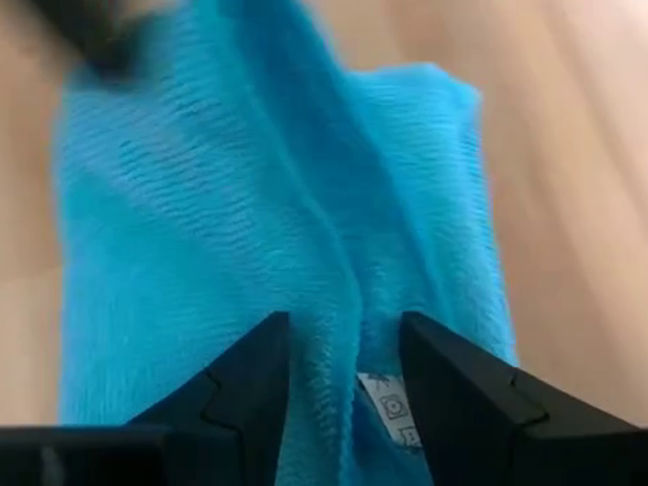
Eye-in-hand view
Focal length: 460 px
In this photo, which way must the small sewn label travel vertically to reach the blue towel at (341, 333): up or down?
Up
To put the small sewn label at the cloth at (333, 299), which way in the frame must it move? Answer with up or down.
Up
